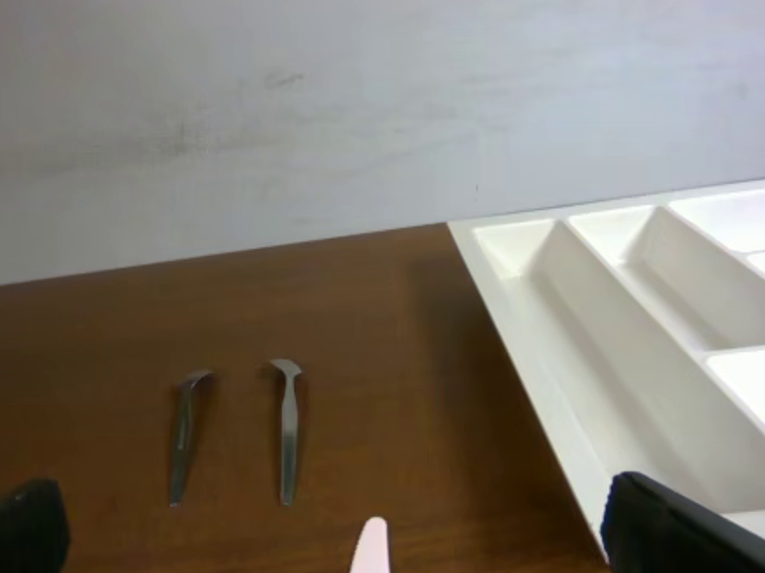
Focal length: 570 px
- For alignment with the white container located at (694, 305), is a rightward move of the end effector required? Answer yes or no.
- Yes
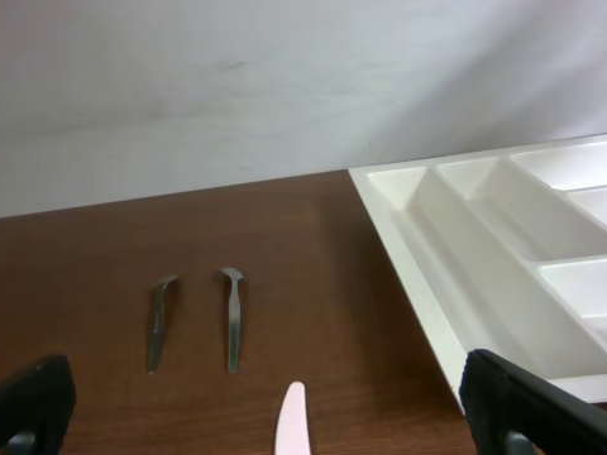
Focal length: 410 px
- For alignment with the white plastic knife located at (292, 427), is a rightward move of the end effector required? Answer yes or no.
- Yes
